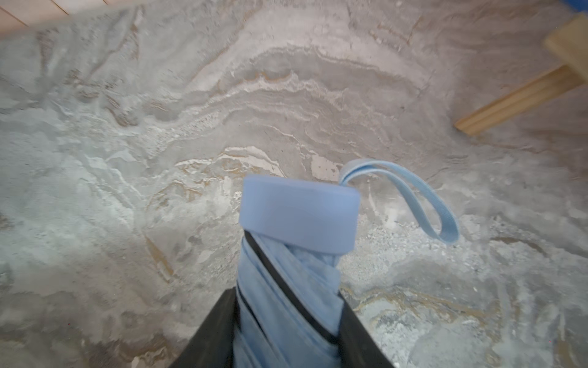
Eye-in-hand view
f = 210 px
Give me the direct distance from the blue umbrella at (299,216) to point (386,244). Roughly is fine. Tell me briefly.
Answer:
About 15 cm.
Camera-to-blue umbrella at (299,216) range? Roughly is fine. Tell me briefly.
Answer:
The blue umbrella at (299,216) sits about 7 cm away.
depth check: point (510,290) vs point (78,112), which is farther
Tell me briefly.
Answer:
I'd go with point (78,112).
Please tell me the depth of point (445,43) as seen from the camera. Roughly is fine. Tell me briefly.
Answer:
Looks like 19 cm.
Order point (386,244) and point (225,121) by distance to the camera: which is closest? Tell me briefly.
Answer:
Closer: point (386,244)
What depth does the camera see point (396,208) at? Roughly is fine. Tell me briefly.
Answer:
18 cm from the camera.
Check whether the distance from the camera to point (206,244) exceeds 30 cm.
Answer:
Nope.
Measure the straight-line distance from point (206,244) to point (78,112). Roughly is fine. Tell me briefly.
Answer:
Estimated: 22 cm.
